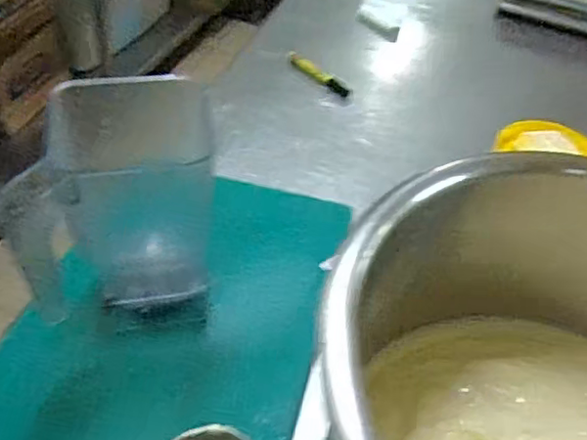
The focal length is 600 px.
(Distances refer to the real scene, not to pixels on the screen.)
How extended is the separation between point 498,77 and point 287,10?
0.52 metres

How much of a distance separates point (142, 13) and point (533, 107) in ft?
4.89

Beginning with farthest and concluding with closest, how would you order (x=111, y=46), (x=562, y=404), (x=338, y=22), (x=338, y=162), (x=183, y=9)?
(x=183, y=9), (x=111, y=46), (x=338, y=22), (x=338, y=162), (x=562, y=404)

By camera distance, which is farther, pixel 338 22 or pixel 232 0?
pixel 232 0

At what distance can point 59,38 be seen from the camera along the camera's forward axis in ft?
6.32

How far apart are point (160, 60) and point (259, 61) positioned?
5.173 ft

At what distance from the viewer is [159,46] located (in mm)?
2411

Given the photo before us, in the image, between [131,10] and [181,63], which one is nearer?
[131,10]

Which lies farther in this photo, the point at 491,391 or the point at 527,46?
the point at 527,46

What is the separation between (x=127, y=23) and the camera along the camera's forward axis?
7.173 ft

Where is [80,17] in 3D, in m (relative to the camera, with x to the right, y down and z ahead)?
(-0.673, -0.643, 1.948)

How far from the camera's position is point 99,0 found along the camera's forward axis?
1985 mm

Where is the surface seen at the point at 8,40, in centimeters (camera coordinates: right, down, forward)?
(-81.5, -51.4, 176.9)

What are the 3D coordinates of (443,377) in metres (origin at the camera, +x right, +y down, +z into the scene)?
(0.122, 0.128, 0.484)

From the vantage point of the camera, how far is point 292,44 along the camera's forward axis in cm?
126.9

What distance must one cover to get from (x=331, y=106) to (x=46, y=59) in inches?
49.86

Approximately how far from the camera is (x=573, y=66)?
1.32m

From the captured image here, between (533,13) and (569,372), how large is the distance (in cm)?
101.7

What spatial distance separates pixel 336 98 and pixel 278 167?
213 millimetres

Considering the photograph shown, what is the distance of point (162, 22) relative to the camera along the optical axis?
2377mm

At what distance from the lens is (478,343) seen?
51.8cm

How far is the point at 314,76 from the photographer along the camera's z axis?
101.3cm

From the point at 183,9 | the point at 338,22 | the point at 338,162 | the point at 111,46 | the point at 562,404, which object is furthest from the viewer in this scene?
the point at 183,9
